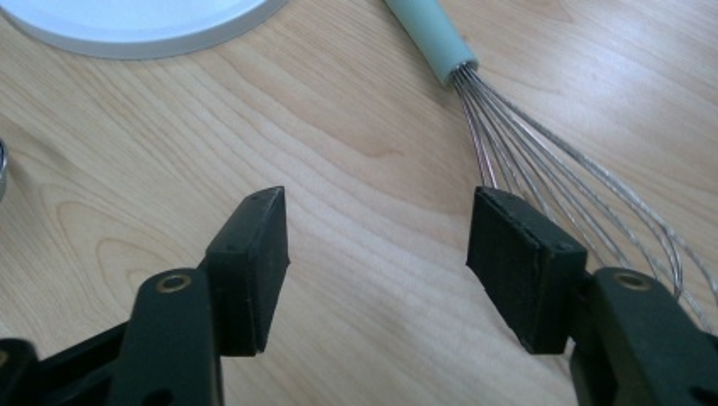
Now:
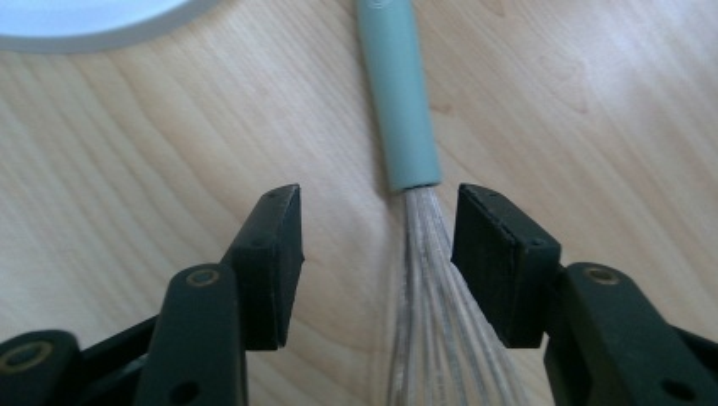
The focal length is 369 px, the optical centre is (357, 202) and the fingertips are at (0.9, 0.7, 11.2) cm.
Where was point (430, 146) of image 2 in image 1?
[460, 38]
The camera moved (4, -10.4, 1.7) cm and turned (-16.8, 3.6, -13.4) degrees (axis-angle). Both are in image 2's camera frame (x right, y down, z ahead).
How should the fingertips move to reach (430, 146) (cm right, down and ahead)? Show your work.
Match in image 1: (460, 38)
Lens distortion: small
Corrected for the turn = (460, 38) rotated by (16.8, -3.6, 13.4) degrees = (507, -76)
Shift in y = -76 - 146 = -222 px
Pixels from centre = -76 - 202 = -278 px
Depth = (focal length * move down - pixels from centre * move ahead) / shift = (369 * (-10.4) - (-278) * 1.7) / (-222) = (-3837.6 - (-472.6)) / (-222) = -3365 / (-222) = 15.2 cm
Right of the camera = (x - centre x) * depth / focal length = (430 - 357) * 15.2 / 369 = 3.0 cm
Down from the camera = (y - centre y) * depth / focal length = (146 - 202) * 15.2 / 369 = -2.3 cm
From the fingertips = (right, down, depth) - fingertips = (3.0, -2.3, 15.2) - (0.9, 0.7, 11.2) = (2.1, -3.0, 4.0) cm
If I closed now, would that point be between the fingertips? no
